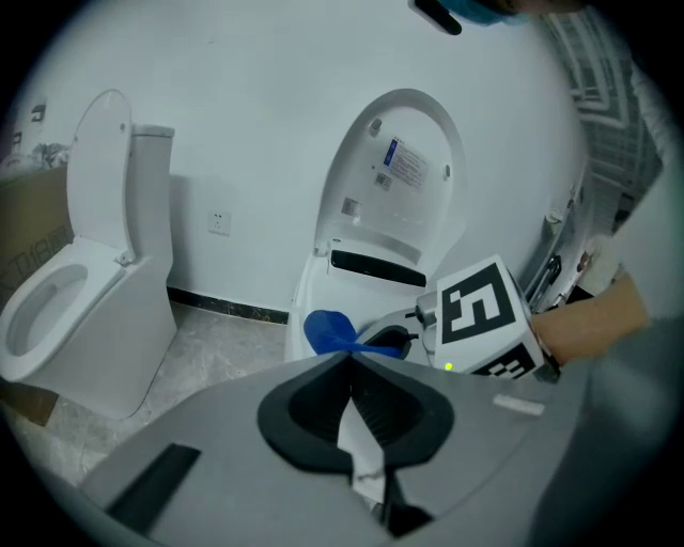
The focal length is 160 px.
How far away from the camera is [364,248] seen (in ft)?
1.43

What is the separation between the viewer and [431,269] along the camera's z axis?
493 millimetres

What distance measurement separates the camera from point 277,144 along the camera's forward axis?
386mm

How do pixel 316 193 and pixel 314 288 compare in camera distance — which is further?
pixel 316 193

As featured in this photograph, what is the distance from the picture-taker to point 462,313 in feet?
0.33

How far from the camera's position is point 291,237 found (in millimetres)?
549

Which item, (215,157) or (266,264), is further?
(266,264)

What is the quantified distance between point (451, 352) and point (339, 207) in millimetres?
377

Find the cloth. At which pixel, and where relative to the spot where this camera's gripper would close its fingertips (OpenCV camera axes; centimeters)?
(327, 330), offset (-2.8, 2.1, 8.9)

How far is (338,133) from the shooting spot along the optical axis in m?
0.39

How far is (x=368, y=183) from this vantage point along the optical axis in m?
0.39

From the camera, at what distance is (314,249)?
15.10 inches

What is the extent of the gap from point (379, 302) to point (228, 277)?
0.60m

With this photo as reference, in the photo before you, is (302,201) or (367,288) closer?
(367,288)

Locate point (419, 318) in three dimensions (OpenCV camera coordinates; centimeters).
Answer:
(7.5, 4.6, 14.7)

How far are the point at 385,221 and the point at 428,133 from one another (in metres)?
0.32

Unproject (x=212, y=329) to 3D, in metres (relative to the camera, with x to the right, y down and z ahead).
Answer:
(-0.586, 0.257, 0.583)

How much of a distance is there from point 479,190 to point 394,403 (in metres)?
0.87
